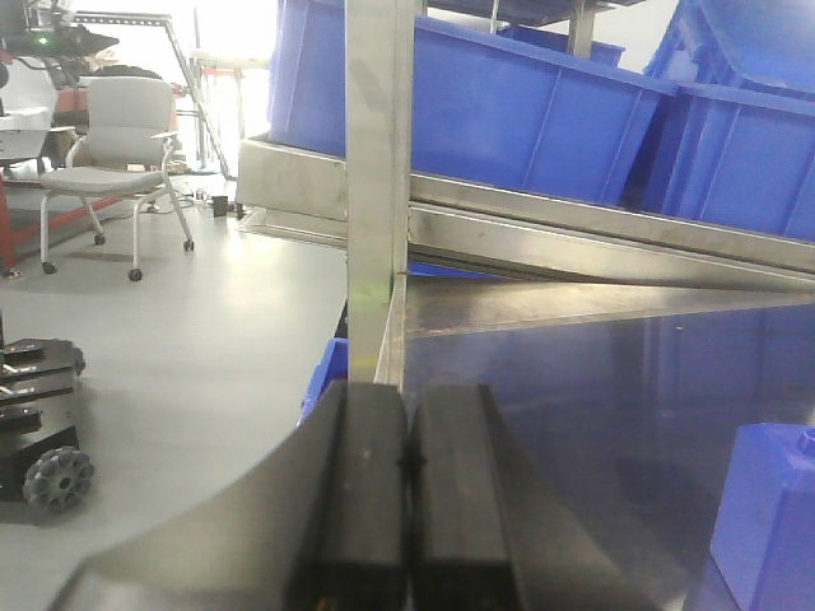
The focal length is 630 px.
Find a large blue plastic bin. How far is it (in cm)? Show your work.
Location: (734, 164)
Edge pixels: (728, 224), (752, 91)
Span in the image = √((752 - 728)² + (224 - 91)²) = 135 px
Actual span ≈ 14.5 cm
Distance from the camera = focal length · actual span / span in the image = 630 · 14.5 / 135 = 67.7 cm
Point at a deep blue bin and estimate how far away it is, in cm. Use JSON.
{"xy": [754, 45], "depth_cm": 93.0}
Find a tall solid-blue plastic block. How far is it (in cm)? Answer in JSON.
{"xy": [762, 547], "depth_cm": 24.7}
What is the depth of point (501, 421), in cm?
10.2
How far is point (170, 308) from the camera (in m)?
2.53
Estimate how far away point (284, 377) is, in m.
2.01
